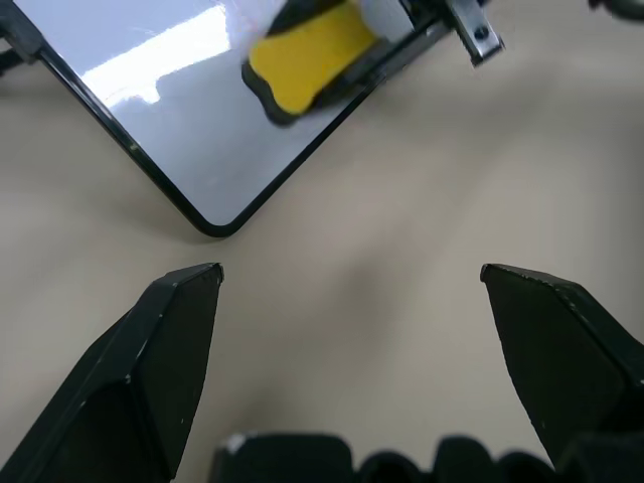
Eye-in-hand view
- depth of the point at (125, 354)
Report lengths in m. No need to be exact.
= 0.06
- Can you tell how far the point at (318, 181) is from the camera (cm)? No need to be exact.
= 22
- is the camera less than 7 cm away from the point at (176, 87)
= no
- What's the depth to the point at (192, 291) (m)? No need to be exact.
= 0.08
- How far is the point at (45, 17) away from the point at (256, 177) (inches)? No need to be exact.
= 4
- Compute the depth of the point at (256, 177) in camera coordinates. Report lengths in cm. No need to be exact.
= 19
